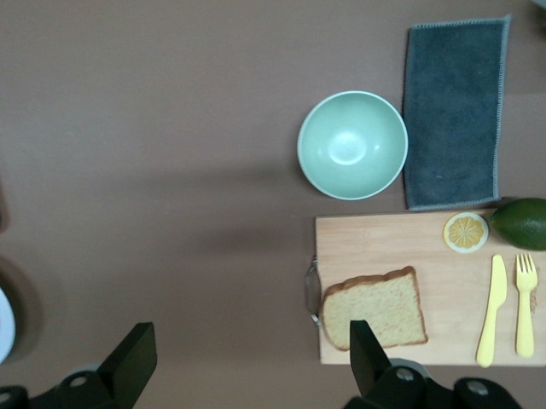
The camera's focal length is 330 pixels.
How should the gripper move laterally to back off from the mint bowl at (353, 135): to the right or to the left?
Answer:
left
In the image, to move the mint bowl at (353, 135) to the cutting board at (376, 243), is the direction down or up?
Answer:
down
Gripper needs clearance from the cutting board at (376, 243). Right or left?
Answer:
left
vertically in the picture, does the mint bowl at (353, 135) go down or up to reach the slice?
Answer:
down
To line up sideways with the slice, should the gripper move to the left or to the right?
Answer:
right
